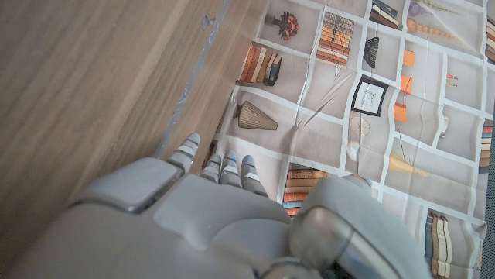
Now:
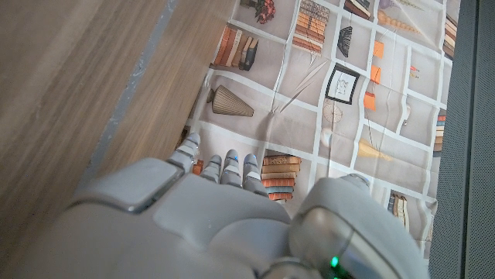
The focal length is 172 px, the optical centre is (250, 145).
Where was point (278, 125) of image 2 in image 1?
[302, 138]
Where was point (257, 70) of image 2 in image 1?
[282, 85]
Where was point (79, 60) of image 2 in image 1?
[145, 98]
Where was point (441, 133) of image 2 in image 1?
[488, 147]
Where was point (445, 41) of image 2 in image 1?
[488, 45]
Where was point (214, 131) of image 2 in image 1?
[239, 145]
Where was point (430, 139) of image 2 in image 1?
[474, 153]
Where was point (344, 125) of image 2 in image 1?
[372, 139]
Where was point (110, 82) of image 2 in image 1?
[163, 112]
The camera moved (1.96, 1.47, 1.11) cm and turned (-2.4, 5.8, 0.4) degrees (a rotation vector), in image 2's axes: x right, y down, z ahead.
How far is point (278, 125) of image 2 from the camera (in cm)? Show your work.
Match in image 1: (302, 138)
Lens distortion: small
Corrected for the turn = (302, 138) rotated by (2.4, -5.8, -0.4) degrees = (284, 131)
Disparity in x = 284 − 278 = 6 px, too small to triangulate
Depth by eye ≈ 51.6 cm
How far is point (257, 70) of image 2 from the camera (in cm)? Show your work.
Match in image 1: (282, 85)
Lens distortion: small, but non-square pixels can throw off triangulation
Depth by eye ≈ 51.8 cm
